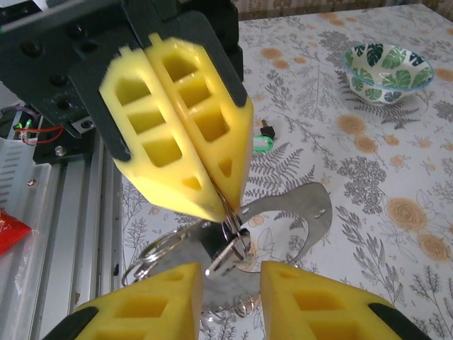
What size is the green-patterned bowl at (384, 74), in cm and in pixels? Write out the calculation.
Actual span ≈ 11.9 cm
Edges: (347, 73), (433, 73)
Apparent span = 433 - 347 = 86 px
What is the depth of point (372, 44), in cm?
43.1
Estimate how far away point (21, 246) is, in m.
0.279
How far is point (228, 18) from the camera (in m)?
0.134
